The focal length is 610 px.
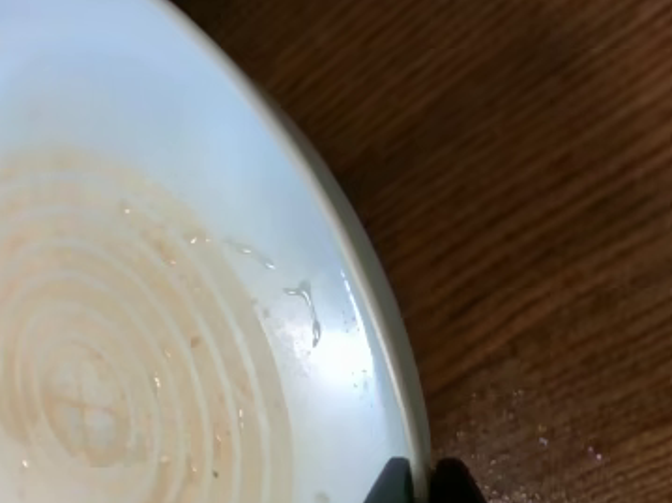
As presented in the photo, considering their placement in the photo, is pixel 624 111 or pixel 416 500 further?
pixel 624 111

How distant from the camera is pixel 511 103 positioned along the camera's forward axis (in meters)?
0.12

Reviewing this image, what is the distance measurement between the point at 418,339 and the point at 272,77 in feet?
0.21

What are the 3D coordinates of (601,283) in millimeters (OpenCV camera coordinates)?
(53, 6, 115)

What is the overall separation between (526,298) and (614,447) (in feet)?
0.12

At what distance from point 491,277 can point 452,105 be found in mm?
36

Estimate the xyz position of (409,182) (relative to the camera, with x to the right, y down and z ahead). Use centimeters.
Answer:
(1.6, -1.5, 12.7)

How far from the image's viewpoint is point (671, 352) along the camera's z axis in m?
0.11

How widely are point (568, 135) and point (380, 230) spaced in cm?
4.3

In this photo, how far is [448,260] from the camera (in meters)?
0.13

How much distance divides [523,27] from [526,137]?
2.1cm

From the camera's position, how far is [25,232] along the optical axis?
0.426 ft

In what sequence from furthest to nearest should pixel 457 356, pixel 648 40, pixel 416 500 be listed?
1. pixel 457 356
2. pixel 648 40
3. pixel 416 500

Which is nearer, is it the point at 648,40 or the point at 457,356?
the point at 648,40

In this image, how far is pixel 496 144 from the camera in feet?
0.39

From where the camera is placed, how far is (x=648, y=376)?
114mm

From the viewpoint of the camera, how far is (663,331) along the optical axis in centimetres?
11.2

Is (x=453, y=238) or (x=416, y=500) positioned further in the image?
(x=453, y=238)

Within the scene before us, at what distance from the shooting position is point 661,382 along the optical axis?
0.11 meters

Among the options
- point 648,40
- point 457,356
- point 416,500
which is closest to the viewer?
point 416,500

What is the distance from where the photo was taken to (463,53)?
119 mm

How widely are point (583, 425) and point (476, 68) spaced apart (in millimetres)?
77

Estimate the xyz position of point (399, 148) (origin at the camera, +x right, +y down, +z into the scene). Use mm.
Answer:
(14, -21, 127)
